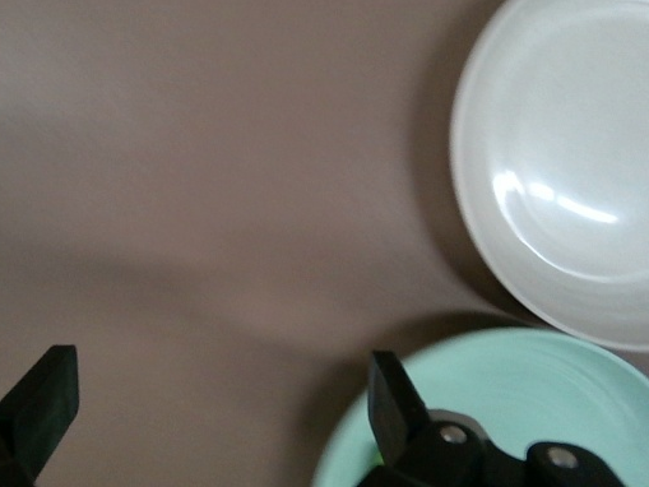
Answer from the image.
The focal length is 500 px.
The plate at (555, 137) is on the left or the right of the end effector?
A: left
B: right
B
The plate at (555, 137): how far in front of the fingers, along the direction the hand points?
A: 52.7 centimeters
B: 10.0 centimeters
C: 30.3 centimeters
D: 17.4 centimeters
B
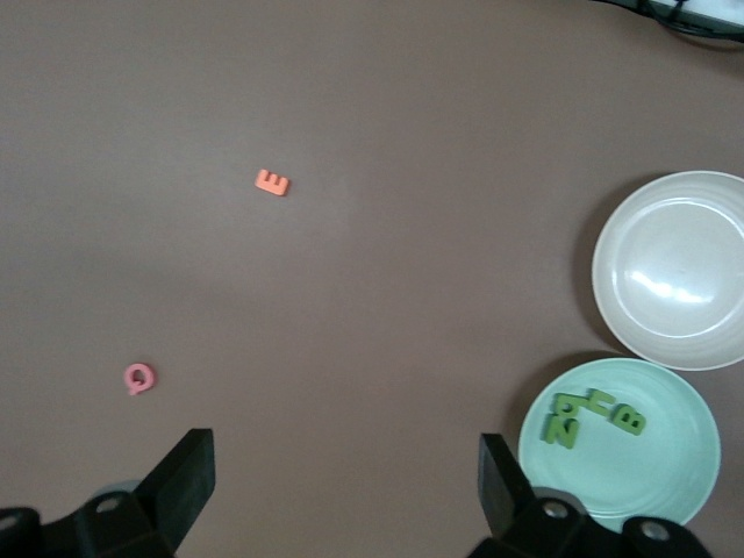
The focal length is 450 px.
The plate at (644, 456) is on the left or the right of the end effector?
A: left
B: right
B
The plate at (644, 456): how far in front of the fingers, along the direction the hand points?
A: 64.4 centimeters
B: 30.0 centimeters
B
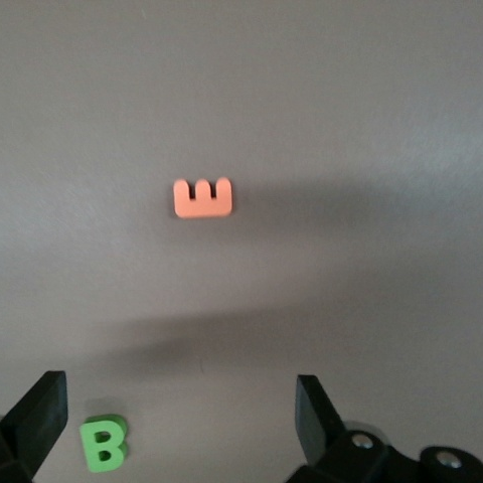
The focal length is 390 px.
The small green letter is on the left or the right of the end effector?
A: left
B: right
A
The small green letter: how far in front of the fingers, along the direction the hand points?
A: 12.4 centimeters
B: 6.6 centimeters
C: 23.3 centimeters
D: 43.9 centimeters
B
